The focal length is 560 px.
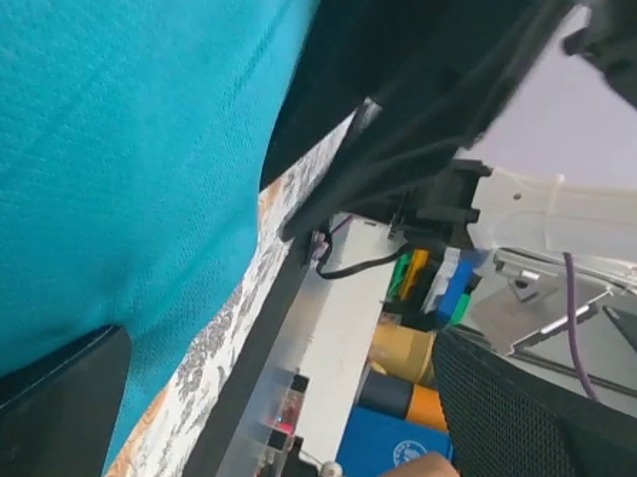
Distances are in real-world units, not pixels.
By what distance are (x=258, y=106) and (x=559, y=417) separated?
0.125 metres

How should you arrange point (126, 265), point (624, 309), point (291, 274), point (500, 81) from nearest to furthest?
point (126, 265) → point (500, 81) → point (291, 274) → point (624, 309)

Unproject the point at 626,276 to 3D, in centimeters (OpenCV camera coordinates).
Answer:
(46.8, 6.0, 87.8)

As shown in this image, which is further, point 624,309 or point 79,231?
point 624,309

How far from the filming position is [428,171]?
241 millimetres

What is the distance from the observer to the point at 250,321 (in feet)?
1.244

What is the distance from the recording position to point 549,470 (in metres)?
0.083

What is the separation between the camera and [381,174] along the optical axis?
0.229m

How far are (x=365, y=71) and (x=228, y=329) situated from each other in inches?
6.95

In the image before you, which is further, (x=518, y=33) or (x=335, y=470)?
(x=335, y=470)

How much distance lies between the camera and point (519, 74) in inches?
8.27

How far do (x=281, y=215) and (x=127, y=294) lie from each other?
231 mm

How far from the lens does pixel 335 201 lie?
8.65 inches

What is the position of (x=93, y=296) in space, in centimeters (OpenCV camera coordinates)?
(-5.2, 1.4, 12.6)

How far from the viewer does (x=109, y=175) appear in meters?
0.113

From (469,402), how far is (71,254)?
8.9cm

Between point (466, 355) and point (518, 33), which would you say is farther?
point (518, 33)

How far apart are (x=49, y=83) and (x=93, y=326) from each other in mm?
65

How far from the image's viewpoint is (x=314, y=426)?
239.7 centimetres

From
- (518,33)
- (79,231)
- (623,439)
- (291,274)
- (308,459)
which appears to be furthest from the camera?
(308,459)

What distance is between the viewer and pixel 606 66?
262 millimetres

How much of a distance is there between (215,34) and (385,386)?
108.40 inches

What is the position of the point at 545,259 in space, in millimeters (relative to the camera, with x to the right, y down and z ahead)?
(367, 36, 931)
